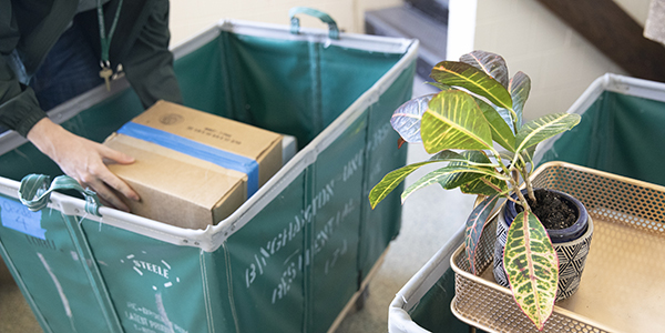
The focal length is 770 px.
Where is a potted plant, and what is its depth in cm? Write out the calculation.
Location: (489, 169)
Edge pixels: (442, 62), (551, 311)
Size in the image = √((551 − 442)² + (311 − 62)²) = 272 px
Real size ≈ 37.5 cm
Depth = focal length × real size / size in the image = 770 × 37.5 / 272 = 106.2 cm
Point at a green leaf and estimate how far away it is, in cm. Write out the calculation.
Location: (531, 268)
Edge pixels: (523, 212), (541, 329)
Size in the image = √((541 − 523)² + (329 − 212)²) = 118 px
Real size ≈ 15.5 cm
Depth = focal length × real size / size in the image = 770 × 15.5 / 118 = 101.1 cm
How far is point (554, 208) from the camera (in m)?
1.111
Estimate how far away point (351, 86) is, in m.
2.143
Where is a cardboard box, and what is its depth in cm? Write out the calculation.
Location: (193, 163)
Edge pixels: (109, 165), (279, 165)
Size in the image = 279 − 109 = 170 px
Real size ≈ 34.3 cm
Depth = focal length × real size / size in the image = 770 × 34.3 / 170 = 155.4 cm
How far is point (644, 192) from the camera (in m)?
1.270
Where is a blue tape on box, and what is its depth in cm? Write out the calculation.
Location: (196, 151)
Edge pixels: (124, 124), (257, 174)
Size in the image = √((257 − 124)² + (174 − 124)²) = 142 px
Real size ≈ 29.3 cm
Depth = focal length × real size / size in the image = 770 × 29.3 / 142 = 158.9 cm
